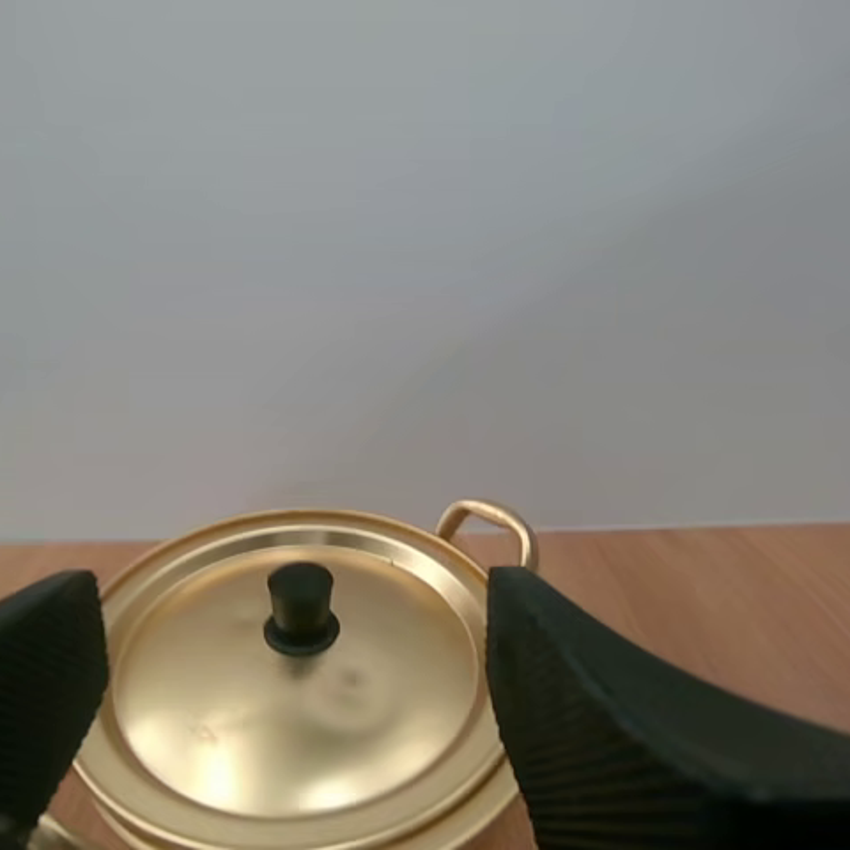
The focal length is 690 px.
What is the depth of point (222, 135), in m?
0.354
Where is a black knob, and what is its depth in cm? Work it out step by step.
Position in the image: (300, 608)
Opposite edges: (301, 562), (301, 657)
Apparent size = 657 − 562 = 95 px
True size ≈ 3.2 cm
Distance from the camera = focal length × true size / apparent size = 690 × 3.2 / 95 = 23.2 cm
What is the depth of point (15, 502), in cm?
44.3
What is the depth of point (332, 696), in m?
0.223
